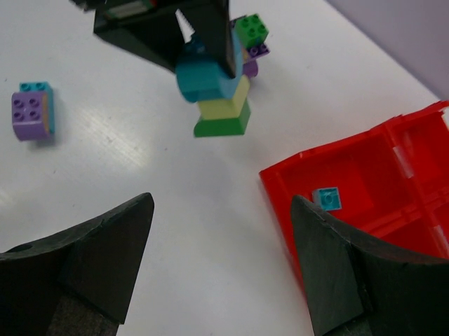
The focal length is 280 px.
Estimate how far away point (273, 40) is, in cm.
46.2
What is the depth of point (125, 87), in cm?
38.9
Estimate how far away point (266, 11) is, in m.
0.47
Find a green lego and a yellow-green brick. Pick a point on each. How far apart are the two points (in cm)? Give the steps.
Green lego: at (251, 31), depth ≈ 34.2 cm
Yellow-green brick: at (219, 108), depth ≈ 21.7 cm
Gap across the image ≈ 12.8 cm
Depth gap = 34.2 - 21.7 = 12.5 cm
Distance = √(gap across the image² + depth gap²) = √(12.8² + 12.5²) = 17.9 cm
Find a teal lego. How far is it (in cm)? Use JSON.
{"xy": [201, 80], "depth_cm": 18.6}
